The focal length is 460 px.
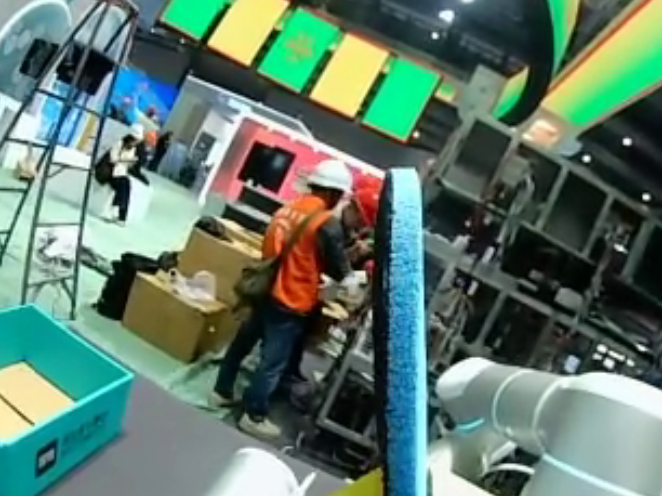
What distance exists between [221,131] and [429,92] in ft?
11.146

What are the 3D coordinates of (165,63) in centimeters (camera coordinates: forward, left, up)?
(751.8, 313.4, 333.6)

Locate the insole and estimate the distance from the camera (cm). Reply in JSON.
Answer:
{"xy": [401, 436], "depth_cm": 8.4}

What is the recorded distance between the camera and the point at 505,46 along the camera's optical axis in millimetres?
6056

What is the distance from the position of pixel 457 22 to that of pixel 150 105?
5.208 meters

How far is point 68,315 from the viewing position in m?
2.700

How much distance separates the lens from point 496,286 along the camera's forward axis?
2.253 metres

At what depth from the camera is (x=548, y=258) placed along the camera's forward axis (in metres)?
2.347

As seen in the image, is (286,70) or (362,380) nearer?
(362,380)

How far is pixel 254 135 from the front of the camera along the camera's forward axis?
7051 millimetres

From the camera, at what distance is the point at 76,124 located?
5319mm

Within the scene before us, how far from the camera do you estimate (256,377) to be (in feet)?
8.581

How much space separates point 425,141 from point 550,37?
2.811 metres

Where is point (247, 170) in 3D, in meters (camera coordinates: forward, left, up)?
(7.013, 1.319, 1.210)

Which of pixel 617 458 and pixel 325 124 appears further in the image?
pixel 325 124

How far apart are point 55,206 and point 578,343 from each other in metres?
5.028

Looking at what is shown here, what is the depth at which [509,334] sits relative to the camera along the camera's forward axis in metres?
2.346
